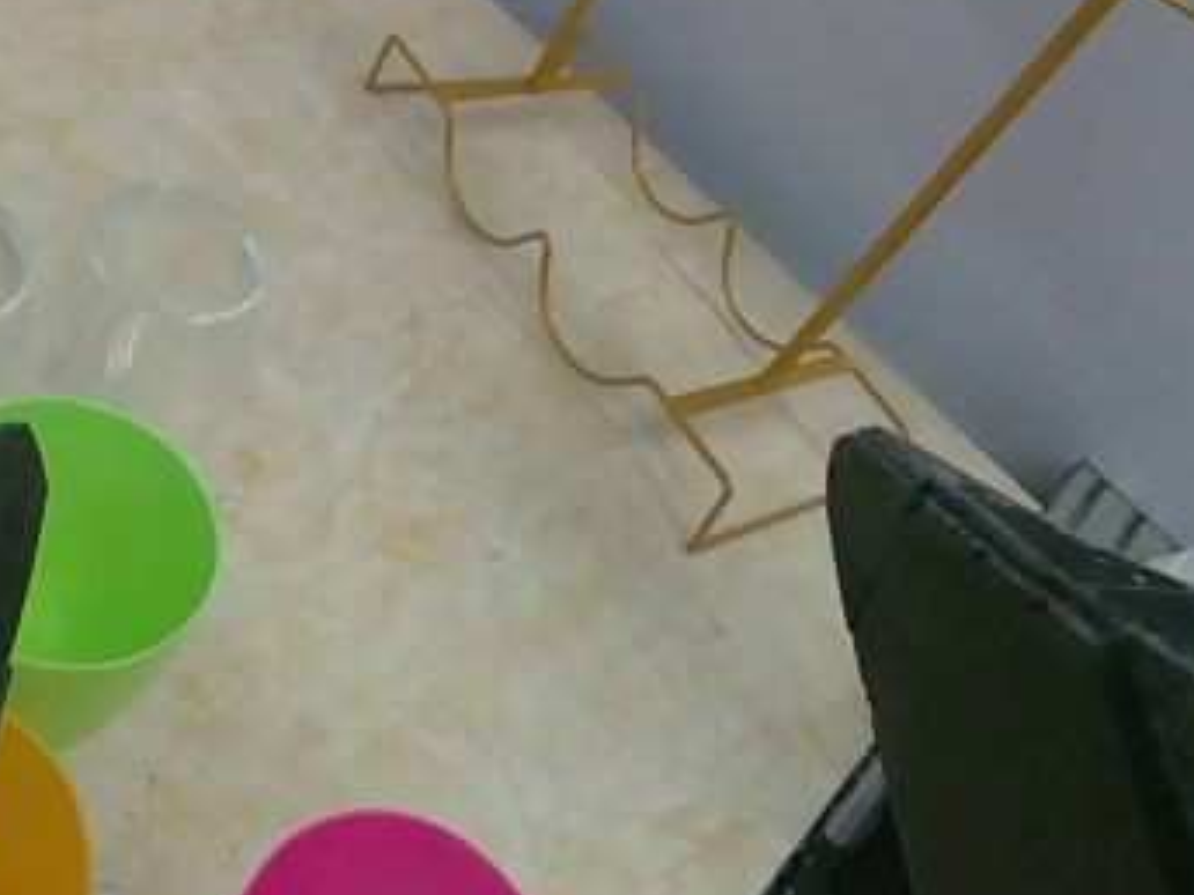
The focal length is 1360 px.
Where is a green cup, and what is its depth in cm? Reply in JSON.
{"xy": [126, 535], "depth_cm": 39.5}
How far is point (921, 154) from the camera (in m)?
0.871
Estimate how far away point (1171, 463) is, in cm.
83.4
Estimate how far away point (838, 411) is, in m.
0.801
